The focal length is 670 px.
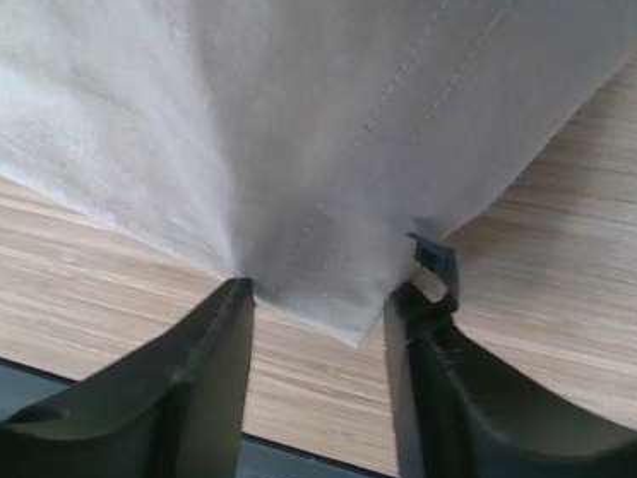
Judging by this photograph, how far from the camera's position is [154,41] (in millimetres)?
109

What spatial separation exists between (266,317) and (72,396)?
103 mm

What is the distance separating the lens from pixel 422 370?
10.1 centimetres

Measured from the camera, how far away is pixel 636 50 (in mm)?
82

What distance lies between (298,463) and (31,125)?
7.30 inches

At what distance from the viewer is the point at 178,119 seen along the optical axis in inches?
4.87

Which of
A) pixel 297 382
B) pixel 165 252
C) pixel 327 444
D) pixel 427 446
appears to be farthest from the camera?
pixel 327 444

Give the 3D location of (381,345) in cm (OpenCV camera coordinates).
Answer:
(1.6, 2.8, 17.6)

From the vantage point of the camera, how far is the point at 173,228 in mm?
154

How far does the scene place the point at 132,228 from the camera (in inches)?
6.28

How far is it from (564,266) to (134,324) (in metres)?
0.144

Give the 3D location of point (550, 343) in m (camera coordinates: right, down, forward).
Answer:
(0.052, 0.023, 0.149)

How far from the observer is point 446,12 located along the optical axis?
0.085 meters

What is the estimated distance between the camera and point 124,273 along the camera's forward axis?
0.631 ft

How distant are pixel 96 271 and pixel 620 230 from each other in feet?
0.473

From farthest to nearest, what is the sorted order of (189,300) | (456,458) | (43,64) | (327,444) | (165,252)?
(327,444) → (189,300) → (165,252) → (43,64) → (456,458)

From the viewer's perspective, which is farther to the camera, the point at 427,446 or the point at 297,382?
the point at 297,382

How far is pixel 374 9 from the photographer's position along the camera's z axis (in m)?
0.089

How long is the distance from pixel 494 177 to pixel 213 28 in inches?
1.97

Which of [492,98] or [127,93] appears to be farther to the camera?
[127,93]

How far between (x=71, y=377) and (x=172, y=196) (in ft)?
0.592

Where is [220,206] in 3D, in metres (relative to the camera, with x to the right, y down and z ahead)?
(-0.020, -0.007, 0.140)

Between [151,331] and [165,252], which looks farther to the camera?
[151,331]
